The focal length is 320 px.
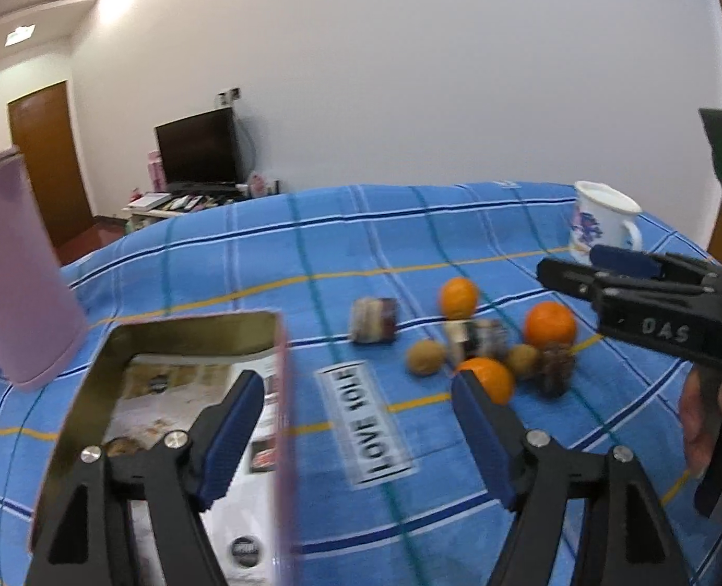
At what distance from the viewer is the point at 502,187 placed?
40.8 cm

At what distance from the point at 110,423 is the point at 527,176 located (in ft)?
4.61

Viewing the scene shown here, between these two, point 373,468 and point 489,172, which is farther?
point 489,172

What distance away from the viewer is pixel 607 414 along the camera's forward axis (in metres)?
0.17

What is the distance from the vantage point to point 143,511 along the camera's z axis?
12.4 centimetres

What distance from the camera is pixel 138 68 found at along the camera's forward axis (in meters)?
1.54

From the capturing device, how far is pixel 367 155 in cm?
136.3

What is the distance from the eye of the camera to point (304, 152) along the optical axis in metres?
1.48

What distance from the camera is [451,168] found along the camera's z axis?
124.1cm

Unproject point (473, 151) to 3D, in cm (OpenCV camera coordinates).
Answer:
(46.3, -58.2, 116.3)

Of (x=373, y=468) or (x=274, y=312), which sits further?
(x=274, y=312)

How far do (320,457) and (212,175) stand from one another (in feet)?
6.09

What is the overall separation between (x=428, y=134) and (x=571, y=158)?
2.004 ft

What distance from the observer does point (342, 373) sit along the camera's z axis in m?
0.22

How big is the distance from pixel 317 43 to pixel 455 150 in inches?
32.29

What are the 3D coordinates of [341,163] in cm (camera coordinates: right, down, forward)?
(-9.1, -61.9, 143.4)

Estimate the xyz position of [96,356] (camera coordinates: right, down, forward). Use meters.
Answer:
(-0.192, 0.046, 0.170)

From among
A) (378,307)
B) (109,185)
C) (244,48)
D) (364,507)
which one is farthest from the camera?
(109,185)

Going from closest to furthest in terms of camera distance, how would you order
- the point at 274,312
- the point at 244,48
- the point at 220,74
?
the point at 274,312 < the point at 244,48 < the point at 220,74

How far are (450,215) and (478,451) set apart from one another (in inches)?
13.11

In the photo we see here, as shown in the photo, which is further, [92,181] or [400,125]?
[92,181]

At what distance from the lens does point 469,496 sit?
141 millimetres

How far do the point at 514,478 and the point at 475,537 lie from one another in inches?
3.91
